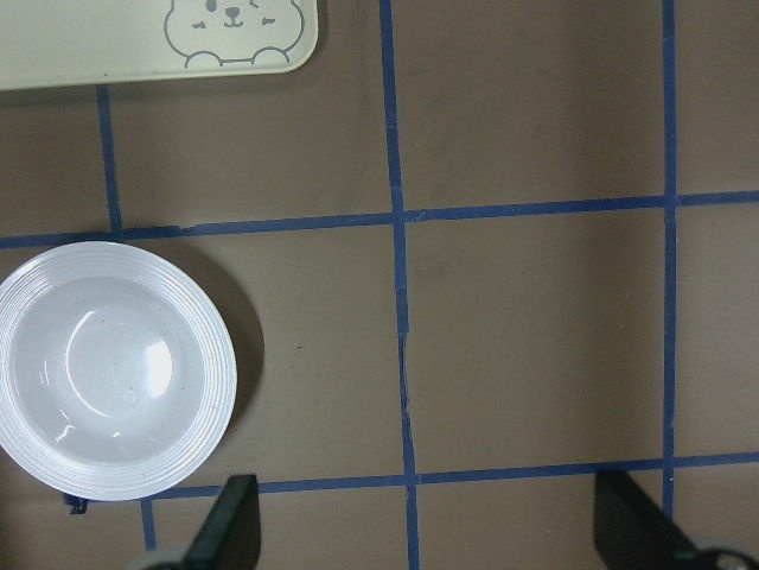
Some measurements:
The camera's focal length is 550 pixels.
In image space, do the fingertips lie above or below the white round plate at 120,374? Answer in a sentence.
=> The fingertips appear below the white round plate at 120,374 in the picture.
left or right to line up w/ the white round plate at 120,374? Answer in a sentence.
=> Relative to my fingers, the white round plate at 120,374 is on my left.
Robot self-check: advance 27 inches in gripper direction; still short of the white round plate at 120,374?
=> No
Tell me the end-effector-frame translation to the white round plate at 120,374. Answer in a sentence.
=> The hand-frame displacement from the fingertips to the white round plate at 120,374 is 9.7 inches to the left, 2.3 inches down and 12.9 inches forward.
